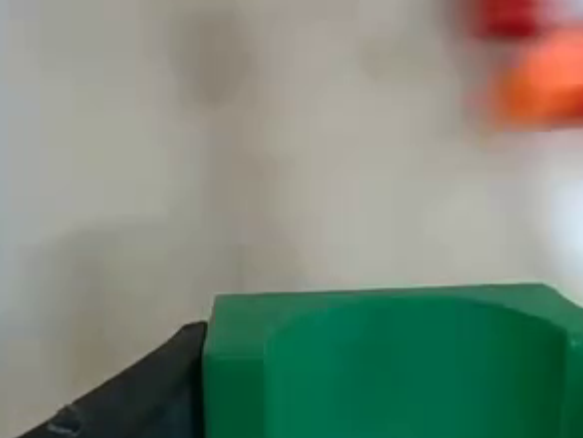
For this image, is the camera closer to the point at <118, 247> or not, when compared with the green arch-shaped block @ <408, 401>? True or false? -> false
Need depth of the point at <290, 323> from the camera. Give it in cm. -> 9.9 cm, roughly.
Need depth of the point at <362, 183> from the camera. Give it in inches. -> Its depth is about 9.1 in.
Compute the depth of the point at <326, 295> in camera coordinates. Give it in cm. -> The point at <326, 295> sits about 11.2 cm away.
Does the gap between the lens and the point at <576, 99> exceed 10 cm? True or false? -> true
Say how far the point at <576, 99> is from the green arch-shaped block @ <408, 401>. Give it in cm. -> It comes to 18.2 cm.
